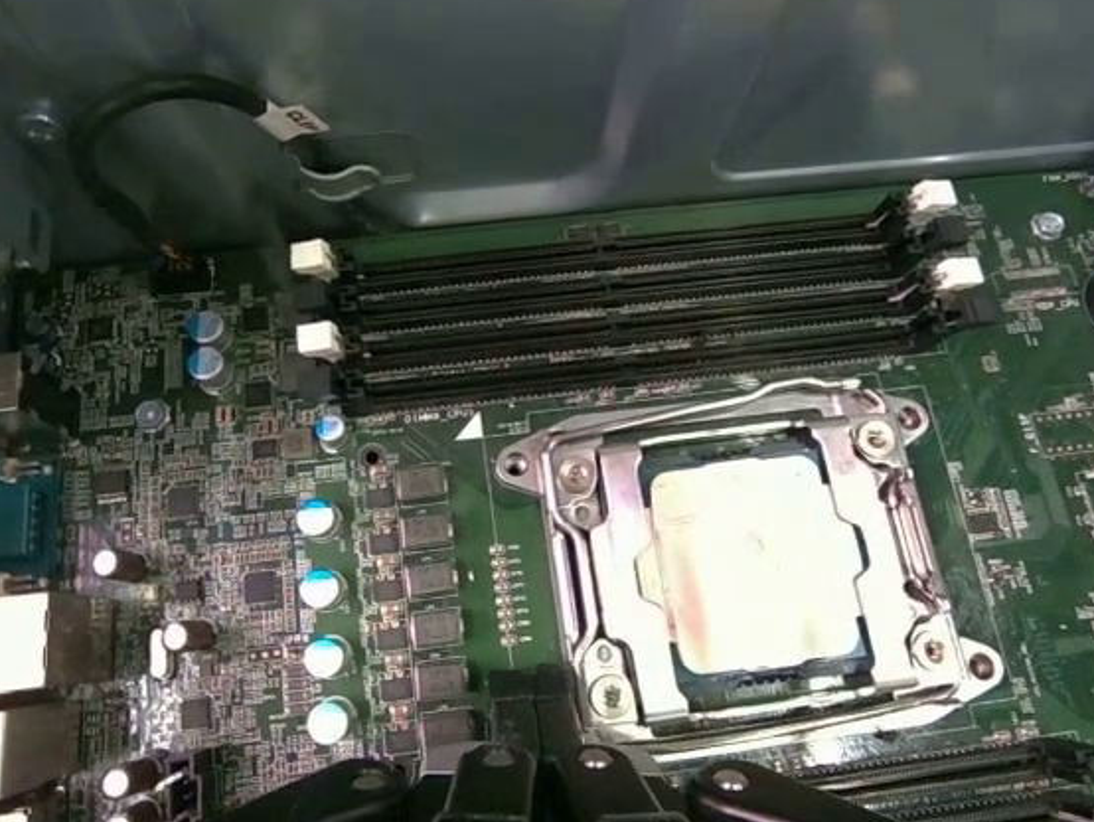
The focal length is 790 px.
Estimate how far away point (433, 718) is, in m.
0.16
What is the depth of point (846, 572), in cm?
16.8
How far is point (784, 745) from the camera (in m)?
0.16
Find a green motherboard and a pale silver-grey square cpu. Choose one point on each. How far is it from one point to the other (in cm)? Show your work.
Green motherboard: at (235, 500), depth ≈ 17.5 cm
Pale silver-grey square cpu: at (755, 566), depth ≈ 16.6 cm
Gap in the image plane ≈ 11.4 cm
Depth gap = 17.5 − 16.6 = 0.9 cm
Distance = √(gap in the image plane² + depth gap²) = √(11.4² + 0.9²) = 11.4 cm
